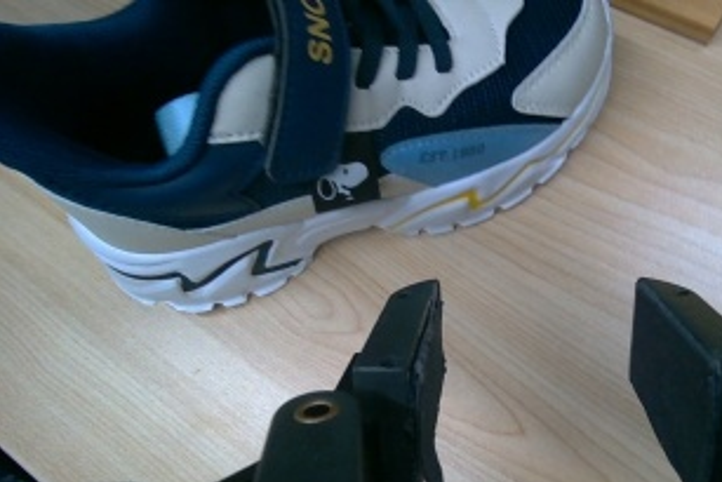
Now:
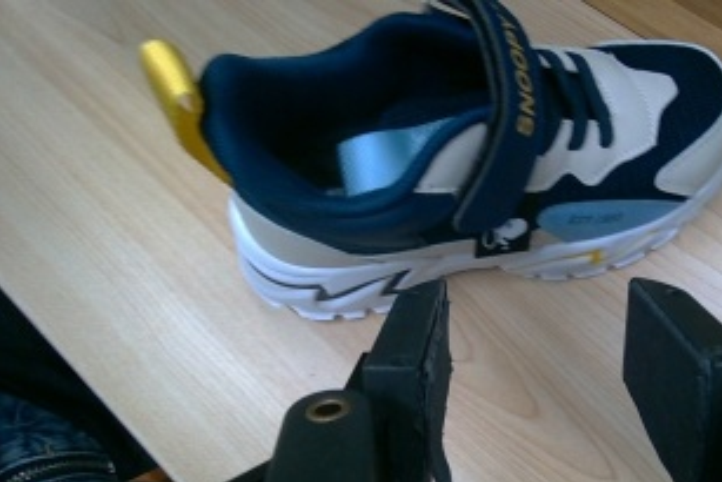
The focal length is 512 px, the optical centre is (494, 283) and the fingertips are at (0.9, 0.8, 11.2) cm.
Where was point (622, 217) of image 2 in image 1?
[484, 148]
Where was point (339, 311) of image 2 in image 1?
[216, 299]
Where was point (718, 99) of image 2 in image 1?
[572, 6]
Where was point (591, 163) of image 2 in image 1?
[431, 92]
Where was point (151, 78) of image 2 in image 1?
out of view
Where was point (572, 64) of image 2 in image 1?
out of view
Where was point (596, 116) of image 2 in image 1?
[429, 41]
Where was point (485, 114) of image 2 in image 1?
[267, 43]
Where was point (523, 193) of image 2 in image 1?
[346, 132]
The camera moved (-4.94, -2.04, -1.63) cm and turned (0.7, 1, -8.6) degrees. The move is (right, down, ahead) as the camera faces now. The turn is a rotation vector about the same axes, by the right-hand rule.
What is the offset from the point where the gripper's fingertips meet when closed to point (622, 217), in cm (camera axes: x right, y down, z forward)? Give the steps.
Match in image 1: (484, 148)
Lens distortion: small
With the camera's turn undone = (484, 148) rotated by (-0.7, -1, 8.6) degrees = (495, 154)
Parallax in x = 495 - 622 = -127 px
Pixels from centre = 495 - 494 = 1 px
Depth = (focal length · move right - pixels from centre · move ahead) / parallax = (512 · (-4.94) - 1 · (-1.63)) / (-127) = (-2529.28 - (-1.63)) / (-127) = -2527.65 / (-127) = 19.9 cm
Right of the camera = (x - centre x) · depth / focal length = (622 - 494) · 19.9 / 512 = 5.0 cm
Down from the camera = (y - centre y) · depth / focal length = (217 - 283) · 19.9 / 512 = -2.6 cm
From the fingertips = (right, down, depth) - fingertips = (5.0, -2.6, 19.9) - (0.9, 0.8, 11.2) = (4.1, -3.4, 8.7) cm
Between the fingers? no
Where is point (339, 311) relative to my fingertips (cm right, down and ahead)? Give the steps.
Match in image 1: (216, 299)
Lens distortion: small
With the camera's turn undone = (216, 299) rotated by (-0.7, -1, 8.6) degrees = (205, 263)
Parallax in x = 205 - 339 = -134 px
Pixels from centre = 205 - 494 = -289 px
Depth = (focal length · move right - pixels from centre · move ahead) / parallax = (512 · (-4.94) - (-289) · (-1.63)) / (-134) = (-2529.28 - 471.07) / (-134) = -3000.35 / (-134) = 22.4 cm
Right of the camera = (x - centre x) · depth / focal length = (339 - 494) · 22.4 / 512 = -6.8 cm
Down from the camera = (y - centre y) · depth / focal length = (311 - 283) · 22.4 / 512 = 1.2 cm
From the fingertips = (right, down, depth) - fingertips = (-6.8, 1.2, 22.4) - (0.9, 0.8, 11.2) = (-7.7, 0.4, 11.2) cm
Between the fingers? no
